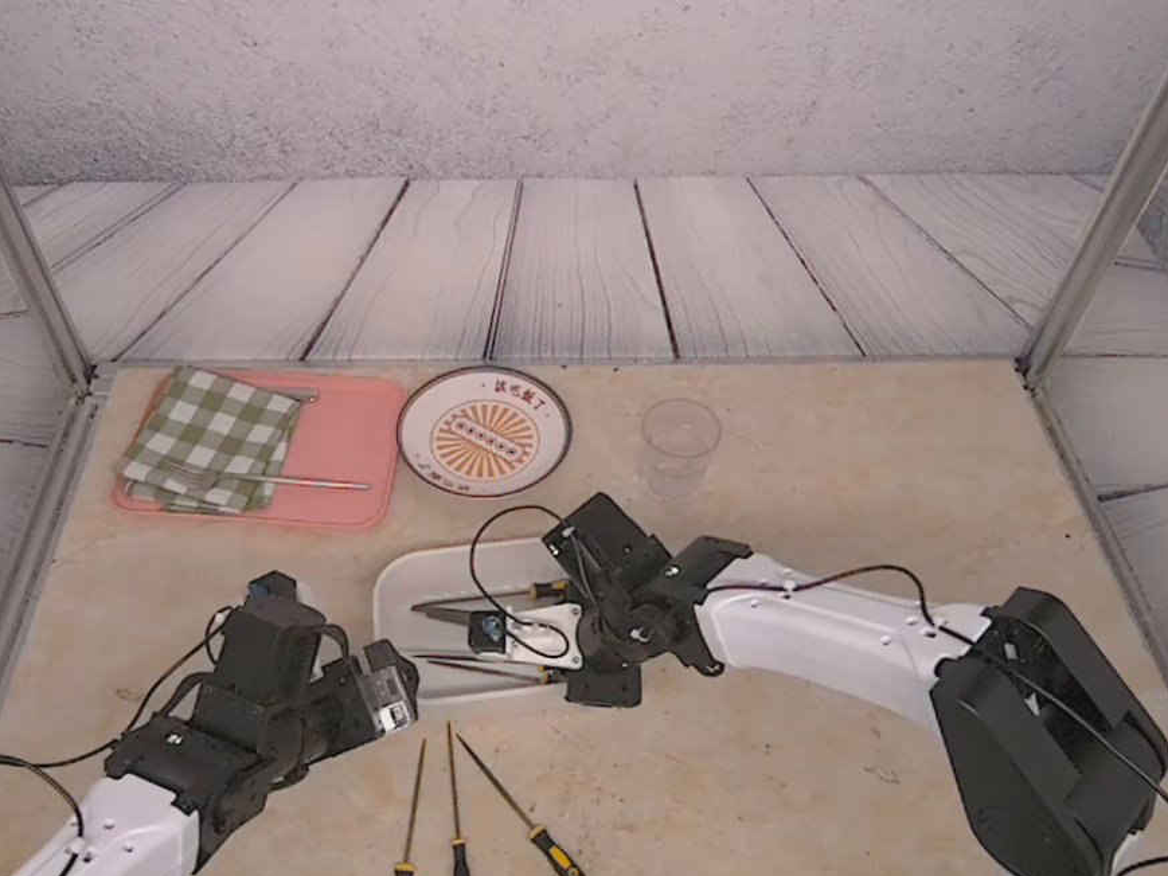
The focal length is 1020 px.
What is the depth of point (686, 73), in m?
0.992
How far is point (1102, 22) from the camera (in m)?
0.952
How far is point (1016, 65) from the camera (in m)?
0.985
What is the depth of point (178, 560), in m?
1.065
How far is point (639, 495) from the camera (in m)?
1.115
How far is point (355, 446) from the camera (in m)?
1.144
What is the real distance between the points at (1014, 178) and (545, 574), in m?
0.653
